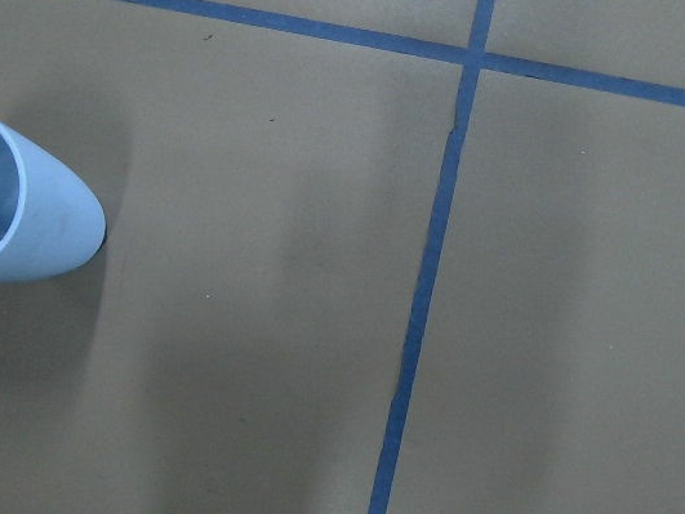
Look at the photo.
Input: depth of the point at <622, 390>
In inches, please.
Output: 13.1 in
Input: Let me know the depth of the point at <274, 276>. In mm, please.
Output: 349 mm
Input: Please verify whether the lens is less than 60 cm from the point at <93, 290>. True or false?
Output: true
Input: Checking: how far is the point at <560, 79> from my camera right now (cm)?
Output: 35.1 cm
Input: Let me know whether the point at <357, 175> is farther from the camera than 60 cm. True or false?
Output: false
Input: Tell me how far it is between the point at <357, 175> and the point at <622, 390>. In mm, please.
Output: 194 mm
